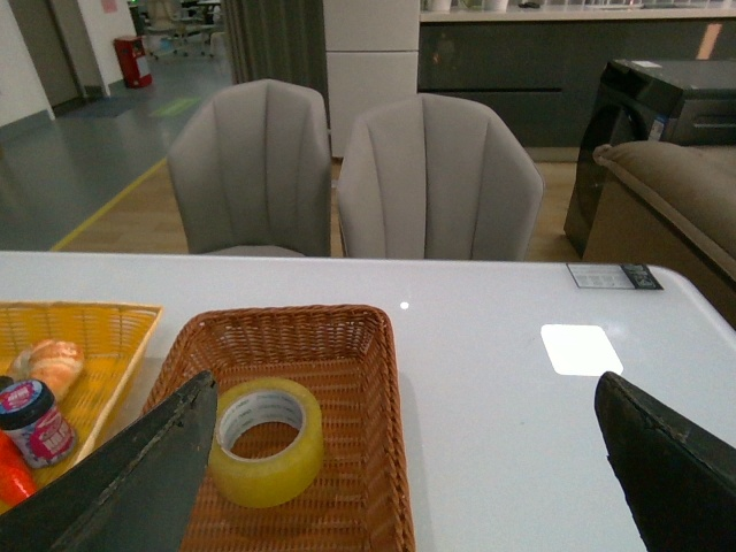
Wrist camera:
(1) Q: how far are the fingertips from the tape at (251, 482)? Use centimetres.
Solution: 33.2
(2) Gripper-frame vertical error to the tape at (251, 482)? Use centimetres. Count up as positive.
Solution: -26.5
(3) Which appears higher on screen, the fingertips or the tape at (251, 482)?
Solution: the fingertips
